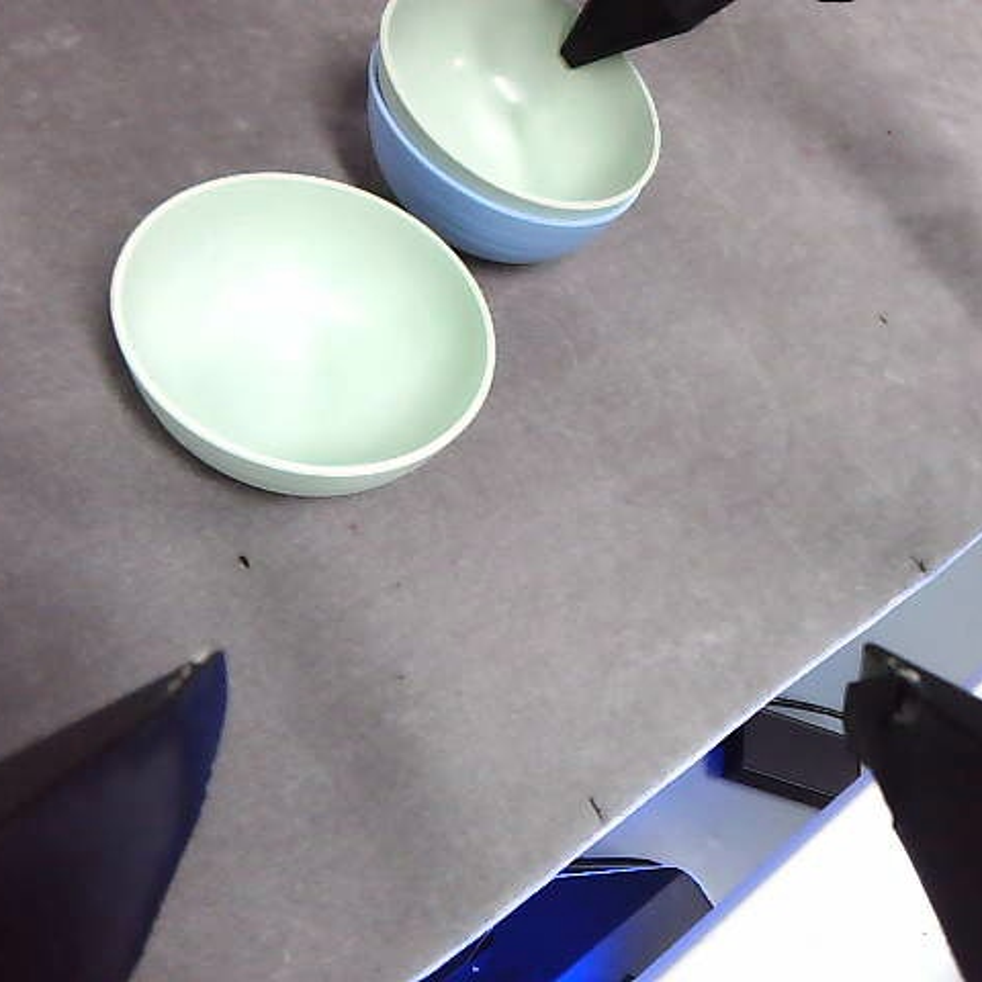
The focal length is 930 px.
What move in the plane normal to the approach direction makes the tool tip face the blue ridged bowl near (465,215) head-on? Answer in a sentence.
The horizontal and vertical correction to target the blue ridged bowl is 3.4 centimetres left and 4.3 centimetres up.
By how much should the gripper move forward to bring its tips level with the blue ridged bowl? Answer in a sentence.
The forward distance from the fingertips along the approach axis to the blue ridged bowl is 30.4 centimetres.
